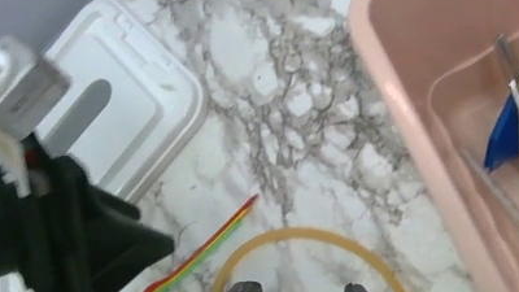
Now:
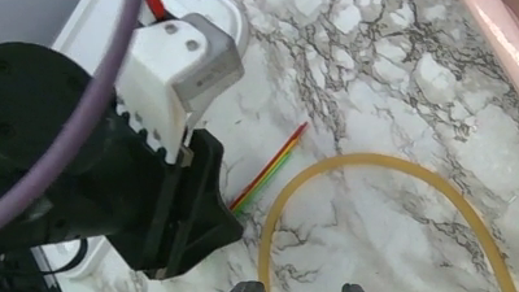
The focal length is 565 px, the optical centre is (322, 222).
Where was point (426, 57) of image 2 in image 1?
[367, 147]
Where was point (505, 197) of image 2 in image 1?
[430, 278]
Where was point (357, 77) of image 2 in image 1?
[306, 157]
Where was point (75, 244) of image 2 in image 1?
[20, 291]
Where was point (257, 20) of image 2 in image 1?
[217, 94]
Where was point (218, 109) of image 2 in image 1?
[174, 173]
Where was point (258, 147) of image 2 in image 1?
[211, 212]
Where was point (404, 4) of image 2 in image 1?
[351, 97]
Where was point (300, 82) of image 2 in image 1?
[253, 156]
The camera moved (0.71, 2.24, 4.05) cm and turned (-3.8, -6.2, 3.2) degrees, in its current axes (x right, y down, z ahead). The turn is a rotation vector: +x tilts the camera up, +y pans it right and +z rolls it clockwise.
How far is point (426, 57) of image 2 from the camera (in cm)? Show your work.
Match in image 1: (367, 147)
Lens distortion: small
Corrected for the turn = (367, 147) rotated by (3.8, 6.2, -3.2) degrees = (425, 103)
Parallax in y = 103 - 57 = 46 px
Pixels from centre = 103 - 222 = -119 px
Depth = (focal length * move down - pixels from centre * move ahead) / parallax = (565 * 2.24 - (-119) * 4.05) / 46 = (1265.6 - (-481.95)) / 46 = 1747.55 / 46 = 38.0 cm
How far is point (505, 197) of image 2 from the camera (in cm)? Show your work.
Match in image 1: (430, 278)
Lens distortion: small
Corrected for the turn = (430, 278) rotated by (3.8, 6.2, -3.2) degrees = (496, 233)
Parallax in y = 233 - 197 = 36 px
Pixels from centre = 233 - 222 = 11 px
Depth = (focal length * move down - pixels from centre * move ahead) / parallax = (565 * 2.24 - 11 * 4.05) / 36 = (1265.6 - 44.55) / 36 = 1221.05 / 36 = 33.9 cm
